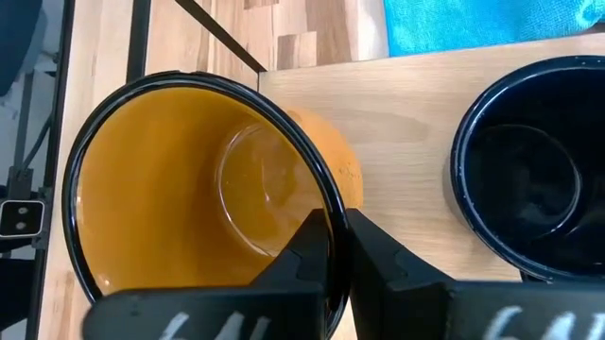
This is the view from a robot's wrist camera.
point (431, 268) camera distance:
6.5 cm
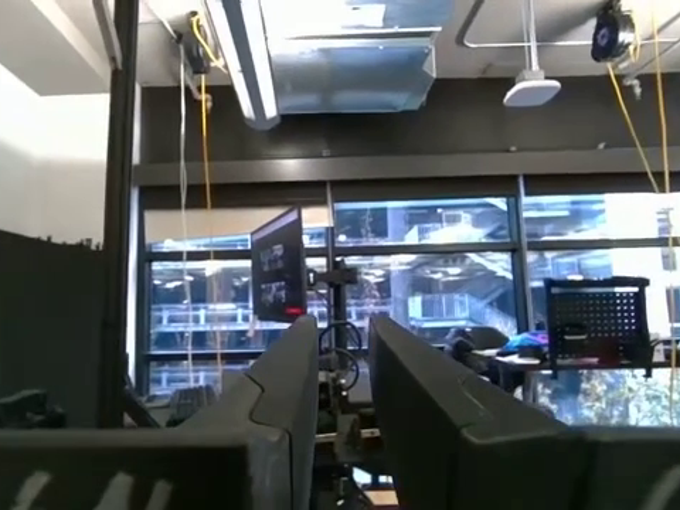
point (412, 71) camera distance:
334.9 cm
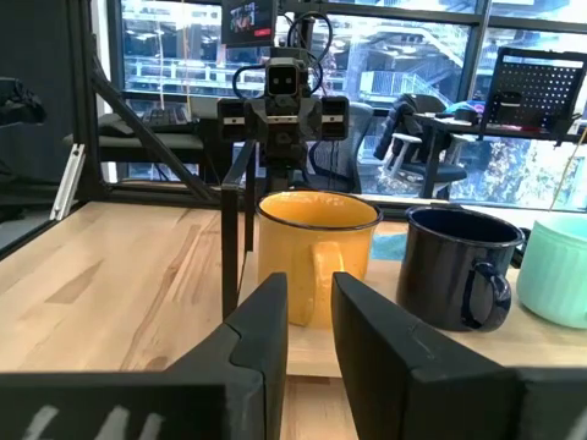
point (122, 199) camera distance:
74.9 cm
